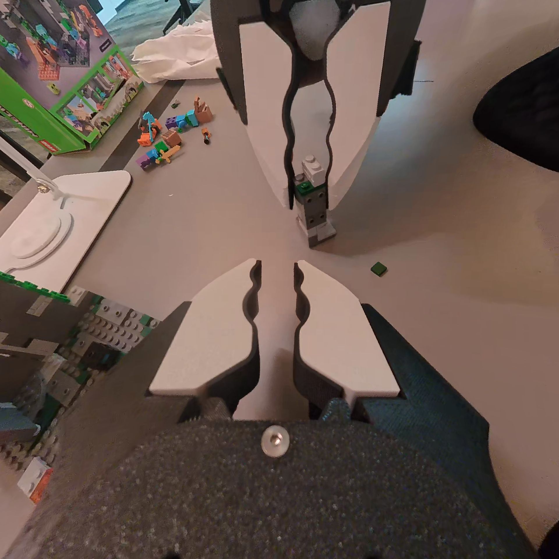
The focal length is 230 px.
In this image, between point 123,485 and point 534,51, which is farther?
point 534,51

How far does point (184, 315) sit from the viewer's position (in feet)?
0.282

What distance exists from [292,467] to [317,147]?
271 millimetres

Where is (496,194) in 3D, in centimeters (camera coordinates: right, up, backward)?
(16.2, 6.3, -17.5)

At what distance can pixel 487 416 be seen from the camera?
0.121 metres

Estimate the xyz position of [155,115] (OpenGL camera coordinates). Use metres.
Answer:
(-0.197, 0.262, -0.374)

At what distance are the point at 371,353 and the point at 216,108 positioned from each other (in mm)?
396

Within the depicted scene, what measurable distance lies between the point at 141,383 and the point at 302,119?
0.310m

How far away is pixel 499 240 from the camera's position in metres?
0.160

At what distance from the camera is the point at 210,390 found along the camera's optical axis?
6.3 cm

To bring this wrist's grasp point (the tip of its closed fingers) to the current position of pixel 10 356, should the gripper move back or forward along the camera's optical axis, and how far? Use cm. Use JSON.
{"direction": "forward", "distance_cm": 3.1}

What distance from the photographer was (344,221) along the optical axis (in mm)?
198

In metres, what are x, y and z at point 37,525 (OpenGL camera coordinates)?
(-0.042, -0.043, -0.041)

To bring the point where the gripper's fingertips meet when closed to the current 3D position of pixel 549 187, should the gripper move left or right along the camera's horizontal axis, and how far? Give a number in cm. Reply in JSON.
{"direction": "right", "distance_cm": 19.5}

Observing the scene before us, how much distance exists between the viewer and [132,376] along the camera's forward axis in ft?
0.213

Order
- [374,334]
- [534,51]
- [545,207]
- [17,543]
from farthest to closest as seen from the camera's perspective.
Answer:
1. [534,51]
2. [545,207]
3. [374,334]
4. [17,543]

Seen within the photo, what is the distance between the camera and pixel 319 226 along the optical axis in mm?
171

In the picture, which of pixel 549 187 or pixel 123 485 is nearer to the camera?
pixel 123 485

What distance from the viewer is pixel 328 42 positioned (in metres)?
0.109

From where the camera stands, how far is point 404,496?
0.042 meters

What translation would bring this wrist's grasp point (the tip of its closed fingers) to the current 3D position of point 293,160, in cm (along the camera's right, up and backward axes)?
(1.6, 11.6, -10.3)

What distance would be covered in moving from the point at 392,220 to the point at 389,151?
3.19 inches

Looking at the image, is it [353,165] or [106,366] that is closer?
[353,165]

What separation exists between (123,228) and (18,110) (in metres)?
0.267

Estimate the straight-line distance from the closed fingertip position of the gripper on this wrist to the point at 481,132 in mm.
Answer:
222

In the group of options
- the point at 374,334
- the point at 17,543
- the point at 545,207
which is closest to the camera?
the point at 17,543

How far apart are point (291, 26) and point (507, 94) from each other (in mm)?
197
